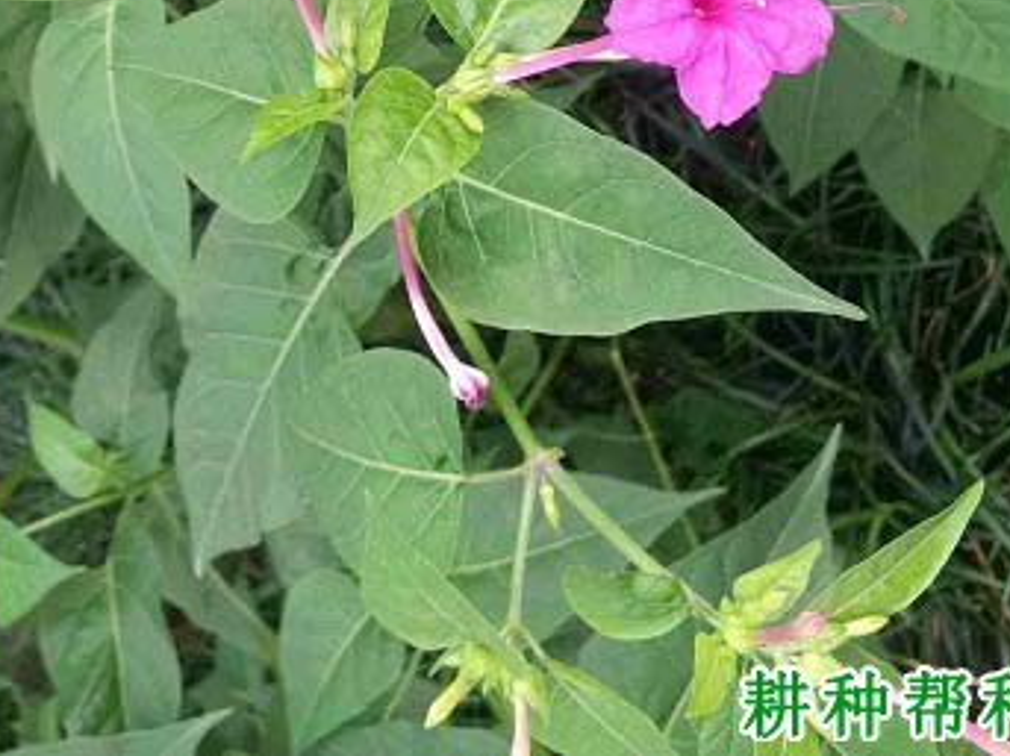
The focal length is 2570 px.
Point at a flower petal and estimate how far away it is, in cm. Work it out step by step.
Location: (784, 25)
Opposite edges: (725, 10), (831, 39)
Span in pixels = √((831 − 725)² + (39 − 10)²) = 110 px
True span ≈ 1.3 cm
Distance = focal length × true span / span in pixels = 2570 × 1.3 / 110 = 30.4 cm
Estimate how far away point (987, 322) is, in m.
0.50
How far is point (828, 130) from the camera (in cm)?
42.3
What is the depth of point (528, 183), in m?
0.32
